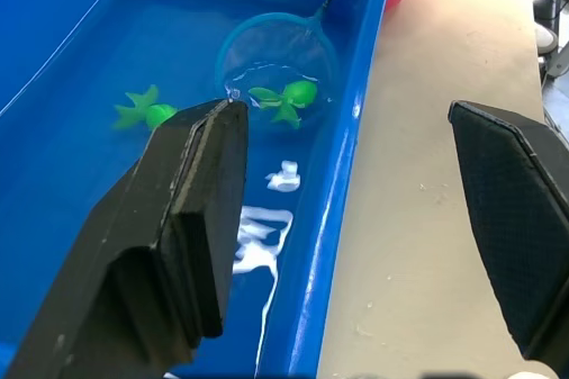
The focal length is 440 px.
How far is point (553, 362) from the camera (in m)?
0.064
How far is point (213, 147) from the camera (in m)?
0.067
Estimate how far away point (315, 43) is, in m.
0.271
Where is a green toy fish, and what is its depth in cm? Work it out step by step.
Position in the image: (144, 110)
Endpoints: (114, 106), (174, 108)
Apparent span = sqrt((174 - 114)^2 + (108 - 106)^2) = 60 px
True span: about 3.2 cm
Distance from the camera = focal length * true span / apparent span = 440 * 3.2 / 60 = 23.5 cm
